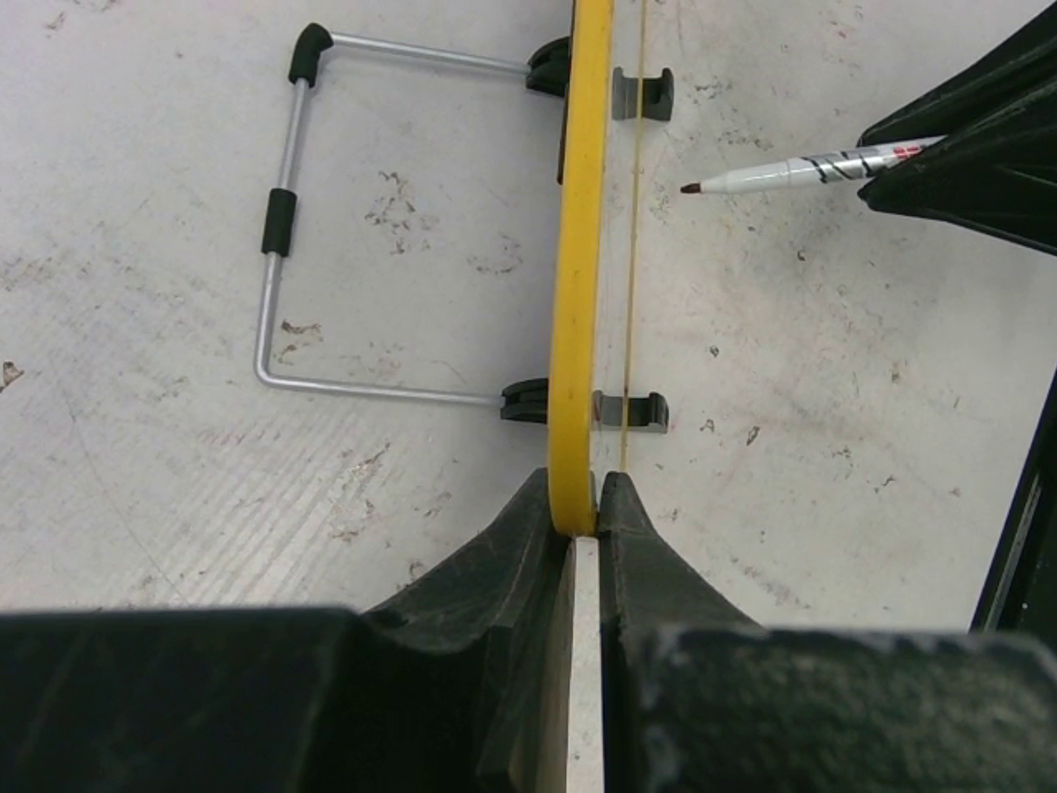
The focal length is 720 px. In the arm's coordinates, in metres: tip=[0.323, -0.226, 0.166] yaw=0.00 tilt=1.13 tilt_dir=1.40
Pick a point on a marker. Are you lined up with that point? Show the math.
Marker: at (857, 164)
Spot straight below the gripper: (469, 523)
Gap right in the image ≈ 0.100 m
Gap up in the image ≈ 0.112 m
Image right, in the arm's axes = (cos(yaw), sin(yaw)) = (cos(0.00), sin(0.00)) = (1.000, 0.000)
Image up, in the arm's axes = (-sin(yaw), cos(yaw)) = (0.000, 1.000)
Move = gap right × image right + gap up × image up = 0.100 × (1.000, 0.000) + 0.112 × (0.000, 1.000) = (0.100, 0.112) m
New position = tip + move = (0.323, -0.226) + (0.100, 0.112) = (0.423, -0.114) m
Distance to move = √(0.100² + 0.112²) = 0.150 m
Lined up (within 0.02 m)? 0.150 ≥ 0.02, so no
